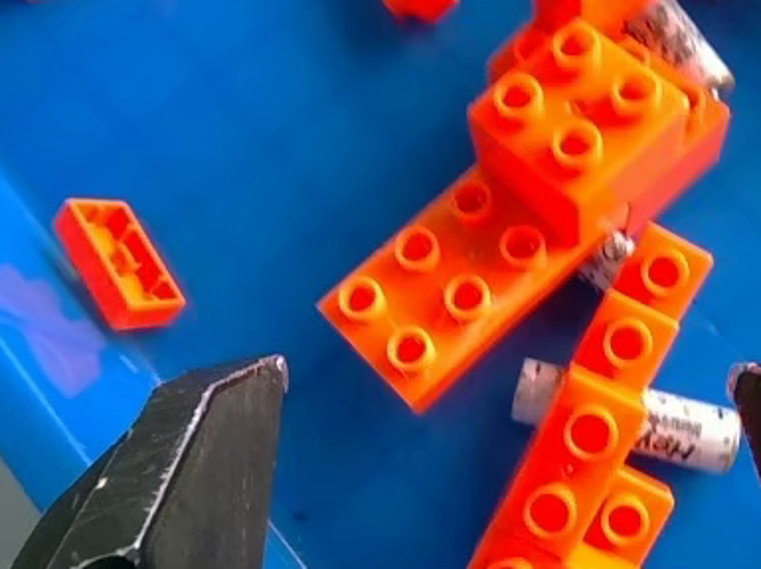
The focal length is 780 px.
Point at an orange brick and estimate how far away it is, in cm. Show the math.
Position in the image: (429, 303)
Edge pixels: (366, 360), (527, 212)
Apparent size = sqrt((527 - 366)^2 + (360 - 212)^2) = 219 px
Actual size ≈ 4.3 cm
Depth = focal length * actual size / apparent size = 780 * 4.3 / 219 = 15.3 cm
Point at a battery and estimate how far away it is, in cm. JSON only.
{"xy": [696, 435], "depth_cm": 15.1}
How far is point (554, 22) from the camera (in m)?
0.158
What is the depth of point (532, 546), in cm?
13.7
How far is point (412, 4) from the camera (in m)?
0.181
